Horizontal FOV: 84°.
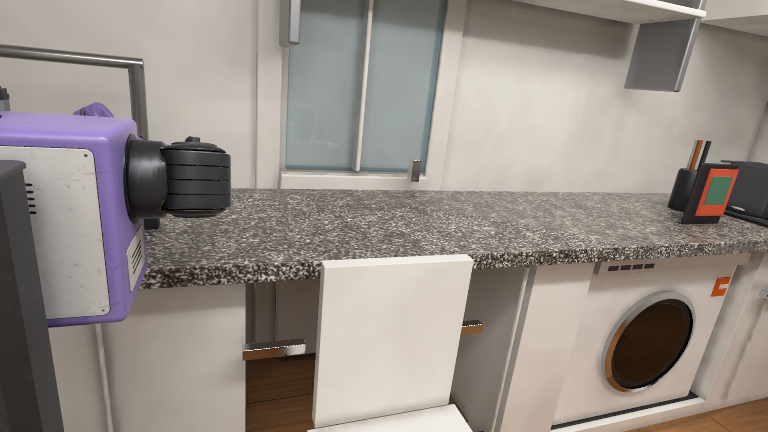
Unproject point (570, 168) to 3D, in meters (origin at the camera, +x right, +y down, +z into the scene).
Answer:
(1.052, -0.268, 2.414)

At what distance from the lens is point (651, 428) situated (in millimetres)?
1939

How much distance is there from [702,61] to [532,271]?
201.5cm

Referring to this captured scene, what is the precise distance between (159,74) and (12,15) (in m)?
0.457

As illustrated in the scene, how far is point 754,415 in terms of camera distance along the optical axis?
2094 mm

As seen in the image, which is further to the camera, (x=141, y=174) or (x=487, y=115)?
(x=487, y=115)

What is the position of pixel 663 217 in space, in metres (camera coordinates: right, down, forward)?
(1.217, 0.007, 1.863)

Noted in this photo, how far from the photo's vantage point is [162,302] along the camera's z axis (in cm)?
105.1

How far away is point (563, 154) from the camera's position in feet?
7.765

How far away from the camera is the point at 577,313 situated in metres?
1.554

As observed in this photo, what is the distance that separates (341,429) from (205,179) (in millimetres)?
844

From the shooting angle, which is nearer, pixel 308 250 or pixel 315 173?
pixel 308 250

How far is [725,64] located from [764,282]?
4.619 ft

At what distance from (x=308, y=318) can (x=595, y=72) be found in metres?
1.959

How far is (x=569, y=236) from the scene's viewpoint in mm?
1472

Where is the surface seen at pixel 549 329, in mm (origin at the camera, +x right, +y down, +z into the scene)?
(593, 407, 1533)

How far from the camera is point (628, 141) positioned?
2490 mm

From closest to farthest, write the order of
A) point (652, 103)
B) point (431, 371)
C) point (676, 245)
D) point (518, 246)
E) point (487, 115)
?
point (431, 371) < point (518, 246) < point (676, 245) < point (487, 115) < point (652, 103)

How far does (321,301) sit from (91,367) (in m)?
0.586

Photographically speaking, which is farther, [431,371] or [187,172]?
[431,371]

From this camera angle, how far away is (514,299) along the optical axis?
60.37 inches

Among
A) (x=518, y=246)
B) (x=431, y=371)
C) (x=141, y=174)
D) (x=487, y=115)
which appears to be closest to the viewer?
(x=141, y=174)

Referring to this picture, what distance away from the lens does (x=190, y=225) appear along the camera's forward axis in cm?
121.9
